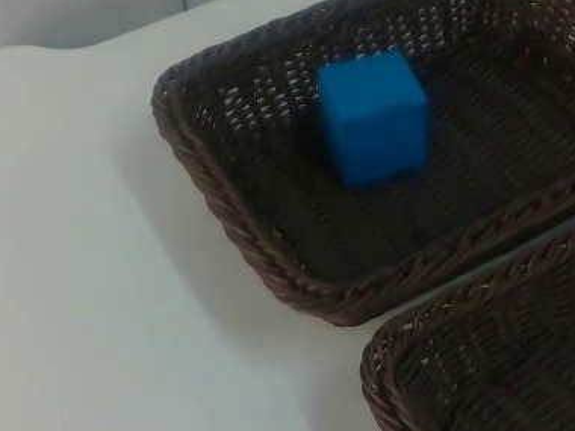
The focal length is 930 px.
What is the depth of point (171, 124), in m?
0.499
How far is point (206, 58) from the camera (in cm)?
52.6
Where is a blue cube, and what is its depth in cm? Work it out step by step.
Location: (374, 100)
Edges: (364, 58), (388, 175)
Span in pixels = √((388 - 364)² + (175 - 58)²) = 119 px
True span ≈ 6.7 cm
Distance from the camera = focal length · true span / span in pixels = 930 · 6.7 / 119 = 52.4 cm
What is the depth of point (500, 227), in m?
0.459
